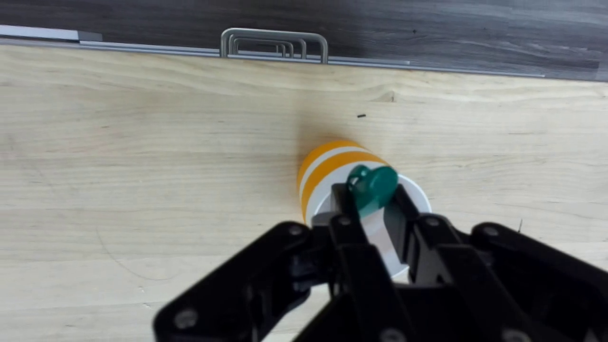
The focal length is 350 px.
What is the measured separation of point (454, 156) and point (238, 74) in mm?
182

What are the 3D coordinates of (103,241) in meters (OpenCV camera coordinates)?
(-0.151, 0.052, 0.260)

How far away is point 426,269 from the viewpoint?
0.114 metres

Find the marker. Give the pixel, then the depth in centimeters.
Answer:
(379, 182), 14.9 centimeters

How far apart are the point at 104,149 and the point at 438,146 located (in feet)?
0.810

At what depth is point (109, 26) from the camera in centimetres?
98.1

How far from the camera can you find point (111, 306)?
278 mm

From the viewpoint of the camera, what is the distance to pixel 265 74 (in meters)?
0.240

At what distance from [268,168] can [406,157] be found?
4.35 inches

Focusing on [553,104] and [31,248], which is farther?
[553,104]

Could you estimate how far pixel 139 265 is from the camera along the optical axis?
271mm

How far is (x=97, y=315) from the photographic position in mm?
279

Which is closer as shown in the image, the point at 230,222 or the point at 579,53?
the point at 230,222

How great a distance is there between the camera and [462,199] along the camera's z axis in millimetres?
300

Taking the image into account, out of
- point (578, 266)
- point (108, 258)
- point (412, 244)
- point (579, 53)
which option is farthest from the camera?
point (579, 53)

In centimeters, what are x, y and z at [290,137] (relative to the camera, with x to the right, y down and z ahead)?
(-1.1, -2.6, 25.7)

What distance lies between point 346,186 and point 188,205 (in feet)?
0.489

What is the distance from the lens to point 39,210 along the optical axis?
24.5 centimetres
